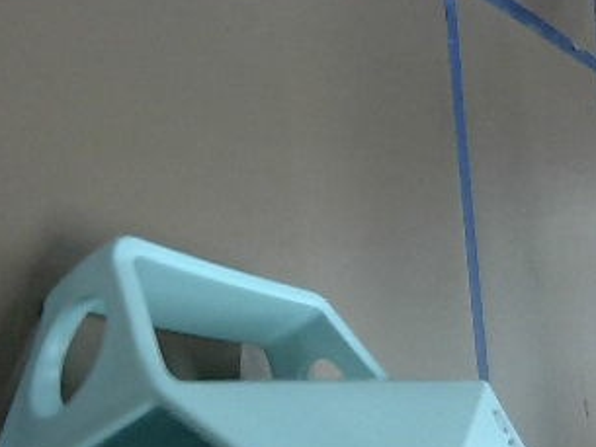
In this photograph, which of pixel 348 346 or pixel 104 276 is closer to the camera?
pixel 104 276

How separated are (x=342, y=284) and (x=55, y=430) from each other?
0.133 meters

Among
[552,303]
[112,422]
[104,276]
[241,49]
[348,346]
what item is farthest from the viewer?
[552,303]

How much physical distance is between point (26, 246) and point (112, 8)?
5.7 cm

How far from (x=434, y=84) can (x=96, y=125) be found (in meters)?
0.179

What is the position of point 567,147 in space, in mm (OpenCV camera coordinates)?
(143, -40, 482)

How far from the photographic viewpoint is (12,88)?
0.551ft

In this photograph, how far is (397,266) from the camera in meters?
0.292

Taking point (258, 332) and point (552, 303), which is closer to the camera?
point (258, 332)

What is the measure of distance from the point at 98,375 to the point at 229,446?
0.029 metres

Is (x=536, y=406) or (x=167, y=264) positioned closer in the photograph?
(x=167, y=264)

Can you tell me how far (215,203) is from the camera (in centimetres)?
21.5

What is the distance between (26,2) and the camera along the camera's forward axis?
0.571 ft

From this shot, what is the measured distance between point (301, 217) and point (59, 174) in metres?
0.086

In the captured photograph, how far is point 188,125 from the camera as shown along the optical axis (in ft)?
0.689

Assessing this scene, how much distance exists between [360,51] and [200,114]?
9.0 cm

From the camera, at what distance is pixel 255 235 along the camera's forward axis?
226mm

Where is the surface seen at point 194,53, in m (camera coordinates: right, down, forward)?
(-0.024, -0.039, 0.215)

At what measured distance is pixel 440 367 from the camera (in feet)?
1.019

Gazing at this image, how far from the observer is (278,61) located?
0.810 ft

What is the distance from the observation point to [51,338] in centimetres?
15.6

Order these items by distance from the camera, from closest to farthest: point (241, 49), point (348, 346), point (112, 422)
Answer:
point (112, 422) < point (348, 346) < point (241, 49)

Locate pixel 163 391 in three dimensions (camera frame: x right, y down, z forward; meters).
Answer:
(-0.019, 0.024, 0.126)
